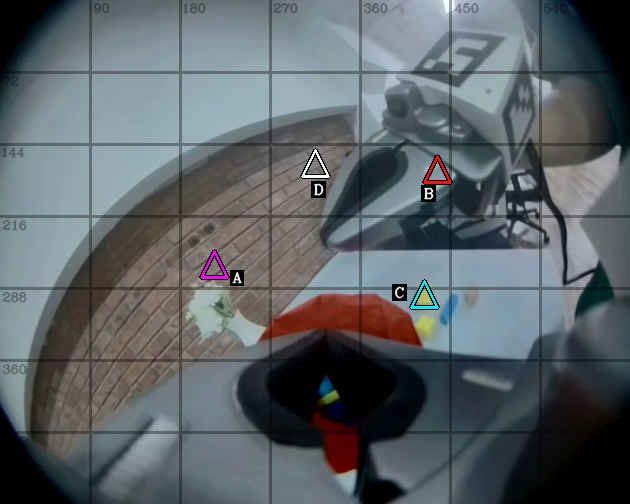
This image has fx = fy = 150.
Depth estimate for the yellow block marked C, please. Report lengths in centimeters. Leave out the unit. 32.1
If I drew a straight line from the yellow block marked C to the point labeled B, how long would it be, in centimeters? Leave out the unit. 35.2
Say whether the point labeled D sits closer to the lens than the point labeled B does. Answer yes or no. No.
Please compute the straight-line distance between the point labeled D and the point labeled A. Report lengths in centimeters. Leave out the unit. 67.6
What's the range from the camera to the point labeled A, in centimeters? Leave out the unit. 52.1
